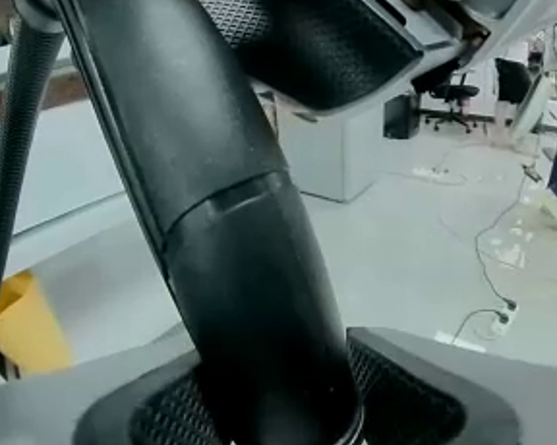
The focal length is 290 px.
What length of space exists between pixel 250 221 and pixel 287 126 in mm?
1864

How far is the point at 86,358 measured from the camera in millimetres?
789

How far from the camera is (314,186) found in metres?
1.925

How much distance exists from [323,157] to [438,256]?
87.5 cm

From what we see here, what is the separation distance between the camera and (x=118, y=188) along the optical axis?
28.06 inches

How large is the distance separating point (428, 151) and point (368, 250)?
162.4 centimetres

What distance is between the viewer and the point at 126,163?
8.0 centimetres

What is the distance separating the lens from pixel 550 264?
1.120 metres

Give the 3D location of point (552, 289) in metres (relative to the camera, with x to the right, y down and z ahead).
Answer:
(1.193, 0.332, 0.996)

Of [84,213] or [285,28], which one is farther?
[84,213]

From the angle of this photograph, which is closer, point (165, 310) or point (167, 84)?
point (167, 84)

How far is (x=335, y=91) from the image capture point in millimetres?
95

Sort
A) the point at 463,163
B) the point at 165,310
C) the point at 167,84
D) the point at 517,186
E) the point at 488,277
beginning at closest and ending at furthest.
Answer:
the point at 167,84, the point at 165,310, the point at 488,277, the point at 517,186, the point at 463,163

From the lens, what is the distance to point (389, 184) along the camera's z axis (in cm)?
198.0

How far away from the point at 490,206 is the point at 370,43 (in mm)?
2022

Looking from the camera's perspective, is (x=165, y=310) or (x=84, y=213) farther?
(x=165, y=310)

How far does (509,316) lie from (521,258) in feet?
1.412

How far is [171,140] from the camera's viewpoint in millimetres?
77

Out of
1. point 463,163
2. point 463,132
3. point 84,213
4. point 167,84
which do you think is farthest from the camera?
point 463,132

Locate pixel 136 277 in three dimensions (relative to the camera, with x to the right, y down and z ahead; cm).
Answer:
(-55.6, 22.4, 109.7)

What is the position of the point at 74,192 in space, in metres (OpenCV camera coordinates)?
(-0.493, -0.062, 0.629)

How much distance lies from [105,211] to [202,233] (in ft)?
2.399

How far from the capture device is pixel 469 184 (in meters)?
1.872
